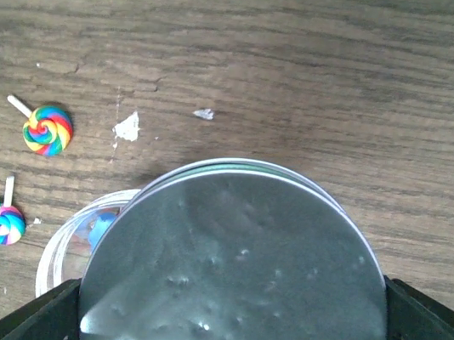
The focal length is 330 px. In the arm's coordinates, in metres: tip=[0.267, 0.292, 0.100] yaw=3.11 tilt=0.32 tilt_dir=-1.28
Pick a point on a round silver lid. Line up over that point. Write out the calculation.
Round silver lid: pixel (231, 276)
Spot straight below the gripper: (232, 300)
Error right in the picture ≈ 0.002 m
Error up in the picture ≈ 0.013 m
Picture right, in the arm's axes = (cos(yaw), sin(yaw)) = (cos(3.11), sin(3.11)) = (-1.000, 0.032)
Picture up, in the arm's axes = (-sin(yaw), cos(yaw)) = (-0.032, -1.000)
Move = error right × picture right + error up × picture up = 0.002 × (-1.000, 0.032) + 0.013 × (-0.032, -1.000) = (-0.002, -0.013) m
Target = tip + move = (0.267, 0.292) + (-0.002, -0.013) = (0.265, 0.279) m
Distance to move = √((-0.002)² + (-0.013)²) = 0.013 m
Lined up before the move (within 0.02 m)? 0.013 < 0.02, so yes
